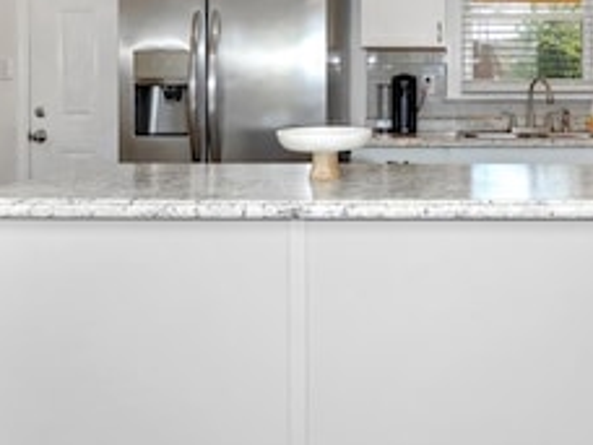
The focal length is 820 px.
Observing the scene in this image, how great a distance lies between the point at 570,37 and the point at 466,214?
9.84 feet

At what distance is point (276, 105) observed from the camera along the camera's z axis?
12.3 feet

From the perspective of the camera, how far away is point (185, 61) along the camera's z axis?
149 inches

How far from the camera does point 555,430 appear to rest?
177 centimetres

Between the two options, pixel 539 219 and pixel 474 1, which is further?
pixel 474 1

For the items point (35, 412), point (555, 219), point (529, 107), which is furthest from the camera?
point (529, 107)

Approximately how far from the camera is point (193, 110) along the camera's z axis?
3768 millimetres

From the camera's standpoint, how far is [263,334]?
1.88 meters

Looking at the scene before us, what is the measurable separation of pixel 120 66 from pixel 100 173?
1616mm

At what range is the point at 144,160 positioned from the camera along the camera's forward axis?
3931mm

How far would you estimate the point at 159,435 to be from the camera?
1955 mm

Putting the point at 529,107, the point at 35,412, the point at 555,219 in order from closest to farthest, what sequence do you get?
the point at 555,219 < the point at 35,412 < the point at 529,107

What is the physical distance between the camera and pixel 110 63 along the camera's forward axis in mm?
4776

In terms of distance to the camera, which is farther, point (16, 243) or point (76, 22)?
point (76, 22)

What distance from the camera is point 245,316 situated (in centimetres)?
188

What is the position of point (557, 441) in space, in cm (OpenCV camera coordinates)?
(57, 47, 177)

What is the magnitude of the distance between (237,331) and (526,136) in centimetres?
246

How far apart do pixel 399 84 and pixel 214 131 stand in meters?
1.07

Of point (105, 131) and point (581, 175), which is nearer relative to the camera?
point (581, 175)

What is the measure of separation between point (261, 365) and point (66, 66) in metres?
3.38

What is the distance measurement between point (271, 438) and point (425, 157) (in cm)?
226

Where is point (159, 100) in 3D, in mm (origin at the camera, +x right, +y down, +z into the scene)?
(-591, -563, 3853)

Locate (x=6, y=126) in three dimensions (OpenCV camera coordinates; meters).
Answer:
(-1.55, -0.56, 4.93)
